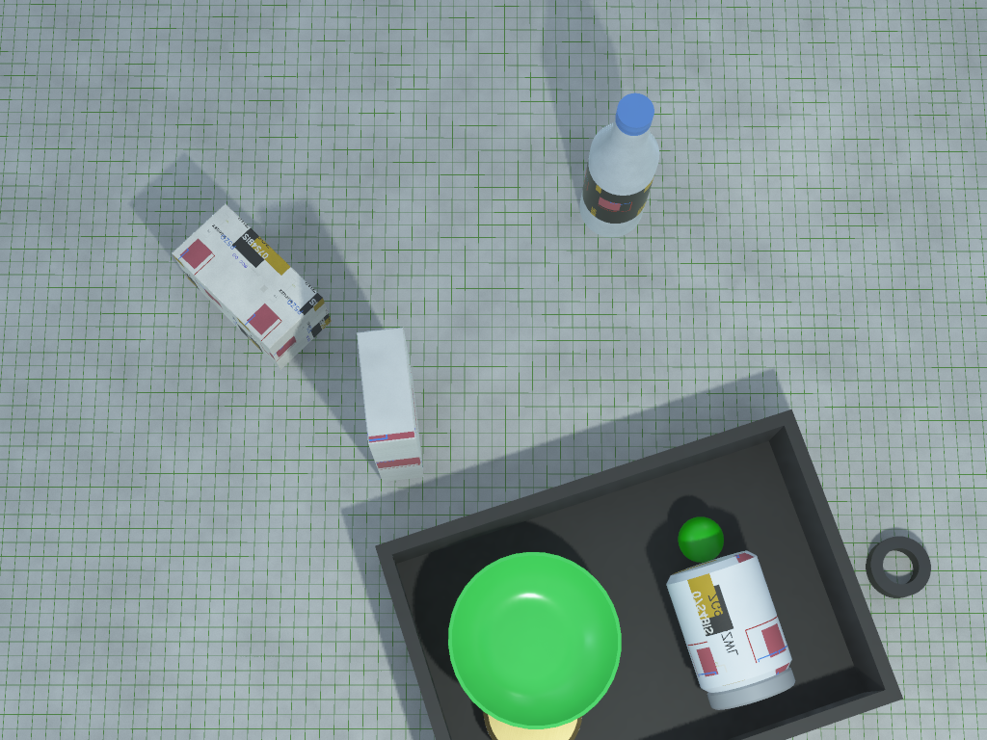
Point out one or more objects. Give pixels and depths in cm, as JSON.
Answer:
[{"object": "ball", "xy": [701, 540], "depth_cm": 131.4}, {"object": "bottle", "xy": [621, 170], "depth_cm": 128.9}]

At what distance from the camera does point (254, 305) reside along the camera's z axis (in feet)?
4.386

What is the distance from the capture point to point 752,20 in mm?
1493

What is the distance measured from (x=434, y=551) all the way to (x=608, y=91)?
47.6 cm

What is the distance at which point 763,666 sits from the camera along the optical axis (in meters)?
1.248

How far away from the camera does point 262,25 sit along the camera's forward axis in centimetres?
148.7

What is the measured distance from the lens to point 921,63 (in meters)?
1.484

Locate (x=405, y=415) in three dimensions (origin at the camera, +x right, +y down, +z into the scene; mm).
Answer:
(-70, 36, 1207)

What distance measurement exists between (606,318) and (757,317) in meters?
0.141

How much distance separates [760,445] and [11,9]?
836 mm

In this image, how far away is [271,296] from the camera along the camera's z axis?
133.9 centimetres

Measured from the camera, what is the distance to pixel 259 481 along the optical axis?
1.382m

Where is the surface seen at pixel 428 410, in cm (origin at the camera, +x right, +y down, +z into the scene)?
(-6.0, 3.8, 139.9)

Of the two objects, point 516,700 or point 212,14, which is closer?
point 516,700

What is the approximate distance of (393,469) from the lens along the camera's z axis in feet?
4.357

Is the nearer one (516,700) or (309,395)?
(516,700)

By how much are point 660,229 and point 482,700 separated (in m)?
0.475
